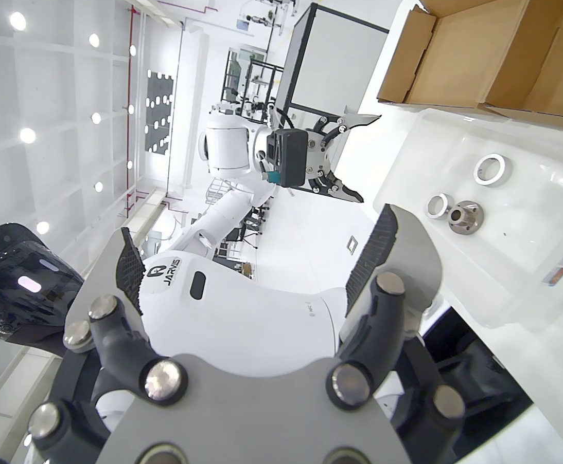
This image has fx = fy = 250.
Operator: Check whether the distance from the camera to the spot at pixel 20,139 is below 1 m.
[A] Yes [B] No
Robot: [B]
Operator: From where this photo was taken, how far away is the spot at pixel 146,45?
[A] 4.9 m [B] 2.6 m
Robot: [A]
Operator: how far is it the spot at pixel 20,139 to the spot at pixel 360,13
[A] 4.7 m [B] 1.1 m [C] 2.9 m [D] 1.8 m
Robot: [A]
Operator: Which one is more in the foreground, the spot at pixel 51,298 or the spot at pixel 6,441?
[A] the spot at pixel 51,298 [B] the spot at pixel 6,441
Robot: [A]
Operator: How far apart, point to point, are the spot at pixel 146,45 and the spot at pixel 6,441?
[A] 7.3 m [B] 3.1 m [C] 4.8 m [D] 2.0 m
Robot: [A]
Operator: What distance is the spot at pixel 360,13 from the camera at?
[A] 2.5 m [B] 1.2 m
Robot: [A]
